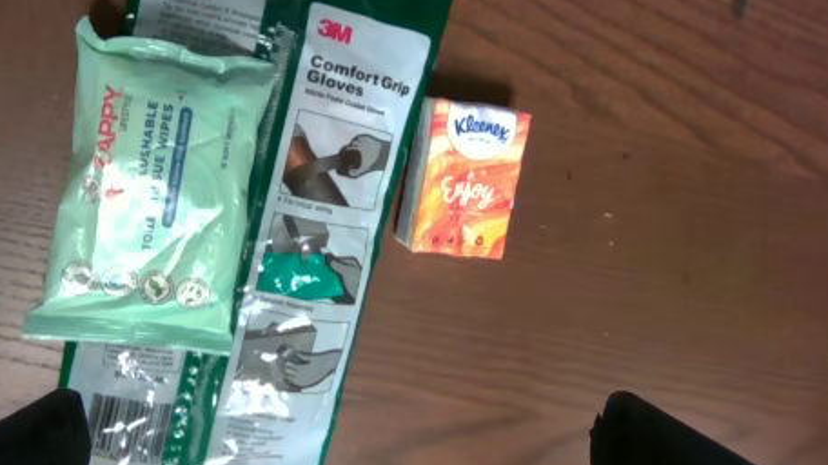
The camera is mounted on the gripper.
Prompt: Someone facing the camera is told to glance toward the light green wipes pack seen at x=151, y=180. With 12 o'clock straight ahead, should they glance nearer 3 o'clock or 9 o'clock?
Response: 3 o'clock

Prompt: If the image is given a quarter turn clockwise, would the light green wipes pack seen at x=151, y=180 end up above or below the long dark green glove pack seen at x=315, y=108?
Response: above

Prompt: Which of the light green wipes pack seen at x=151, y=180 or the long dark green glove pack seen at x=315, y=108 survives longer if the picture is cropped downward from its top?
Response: the light green wipes pack

